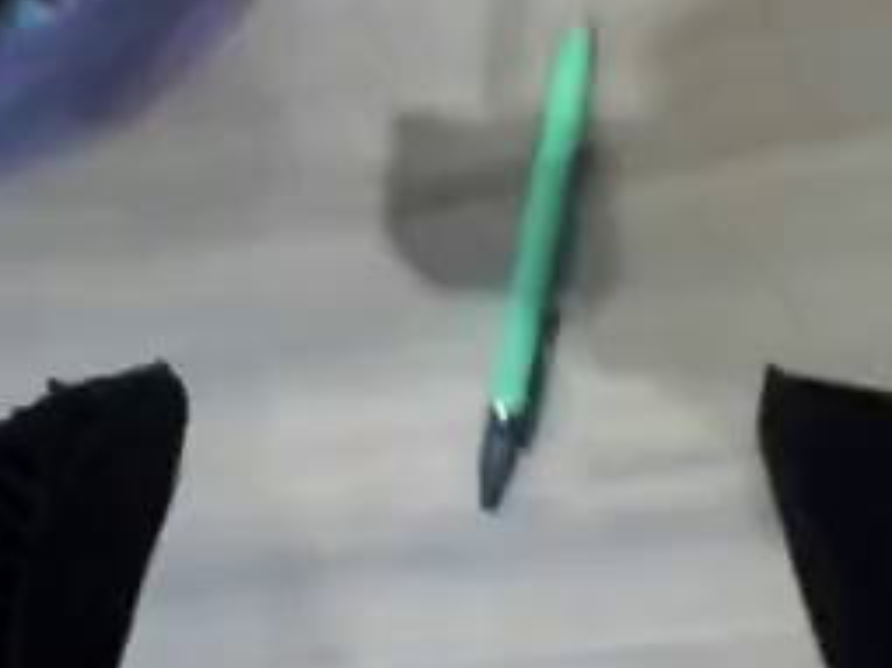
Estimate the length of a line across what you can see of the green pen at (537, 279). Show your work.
Actual size ≈ 14.5 cm
Edge pixels: (494, 513), (584, 28)
Apparent size = √((584 − 494)² + (513 − 28)²) = 493 px
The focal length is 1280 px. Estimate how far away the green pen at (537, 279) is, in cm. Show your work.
Distance from the camera = focal length × actual size / apparent size = 1280 × 14.5 / 493 = 37.6 cm
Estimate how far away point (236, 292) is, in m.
0.38
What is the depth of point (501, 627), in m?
0.40
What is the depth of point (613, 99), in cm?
35.1
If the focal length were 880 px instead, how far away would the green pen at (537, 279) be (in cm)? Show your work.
Distance from the camera = focal length × actual size / apparent size = 880 × 14.5 / 493 = 25.9 cm
